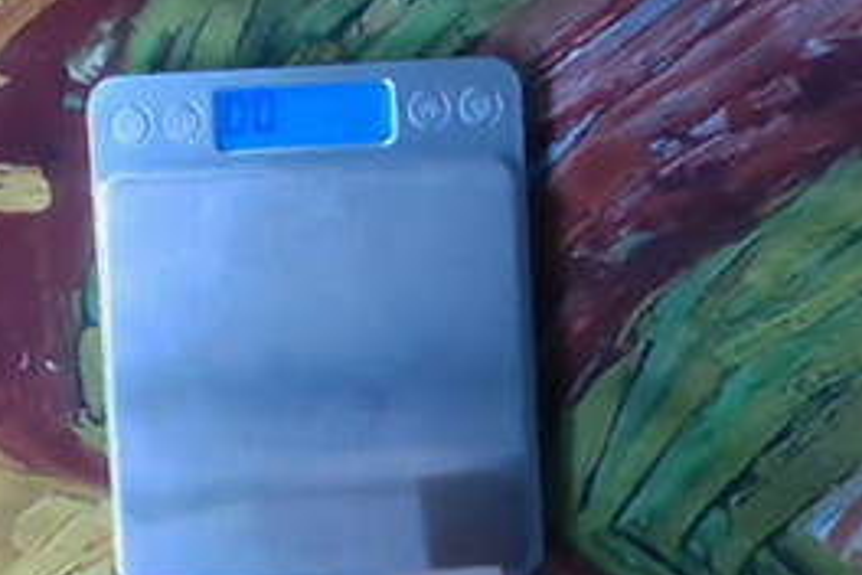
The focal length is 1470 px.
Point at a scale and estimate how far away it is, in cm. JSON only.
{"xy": [318, 367], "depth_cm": 34.2}
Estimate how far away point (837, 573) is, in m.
0.351
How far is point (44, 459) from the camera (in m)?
0.359
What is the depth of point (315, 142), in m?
0.341
